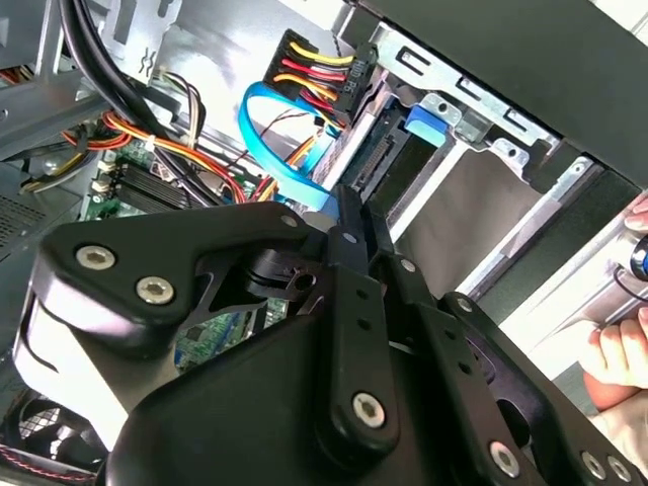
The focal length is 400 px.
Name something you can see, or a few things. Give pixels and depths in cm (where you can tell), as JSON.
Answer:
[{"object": "disk", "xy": [424, 119], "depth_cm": 15.6}, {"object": "light-blue flat data cable", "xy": [249, 132]}]

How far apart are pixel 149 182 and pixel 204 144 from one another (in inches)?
2.14

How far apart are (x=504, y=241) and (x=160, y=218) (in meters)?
0.145

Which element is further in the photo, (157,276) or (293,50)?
(293,50)

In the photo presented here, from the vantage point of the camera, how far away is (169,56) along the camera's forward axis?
0.296 m

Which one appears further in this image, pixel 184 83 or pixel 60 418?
pixel 60 418

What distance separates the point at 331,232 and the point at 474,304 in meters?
0.049

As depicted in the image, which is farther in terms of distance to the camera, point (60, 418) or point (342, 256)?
point (60, 418)

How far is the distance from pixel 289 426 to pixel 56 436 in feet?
1.195

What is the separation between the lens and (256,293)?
0.114 metres

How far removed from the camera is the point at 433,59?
13.7 centimetres

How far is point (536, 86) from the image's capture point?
137 mm

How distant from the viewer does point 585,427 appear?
87mm

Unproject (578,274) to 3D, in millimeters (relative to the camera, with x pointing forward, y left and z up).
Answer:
(380, -245, -33)

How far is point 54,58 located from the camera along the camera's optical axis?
203 millimetres

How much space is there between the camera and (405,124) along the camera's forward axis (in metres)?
0.159

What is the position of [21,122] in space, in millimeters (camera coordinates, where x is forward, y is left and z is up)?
(204, 155, 61)

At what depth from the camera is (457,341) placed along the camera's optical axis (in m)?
0.091
